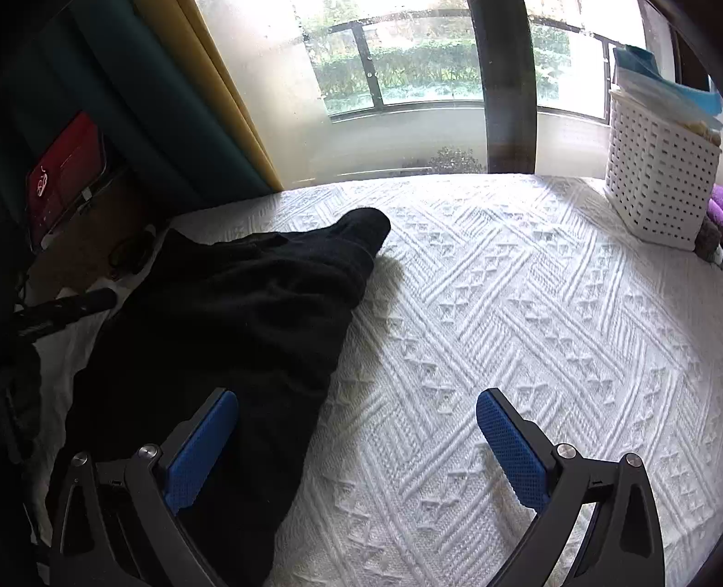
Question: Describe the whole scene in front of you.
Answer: A black piece of cloth lies on the left side of a white, textured cover, with my two blue-padded gripper fingers in the foreground. A white perforated basket stands at the right, and there are dark green and yellow curtains at the left. Behind the surface is a window with greenery outside.

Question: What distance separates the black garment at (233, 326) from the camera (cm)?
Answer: 13.6 centimeters

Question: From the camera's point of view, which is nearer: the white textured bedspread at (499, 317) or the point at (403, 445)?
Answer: the point at (403, 445)

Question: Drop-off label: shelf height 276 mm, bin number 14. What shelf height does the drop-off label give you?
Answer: The label gives a shelf height of 276 mm.

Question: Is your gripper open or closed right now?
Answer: Open

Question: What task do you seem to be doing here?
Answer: Folding or moving a dark cloth

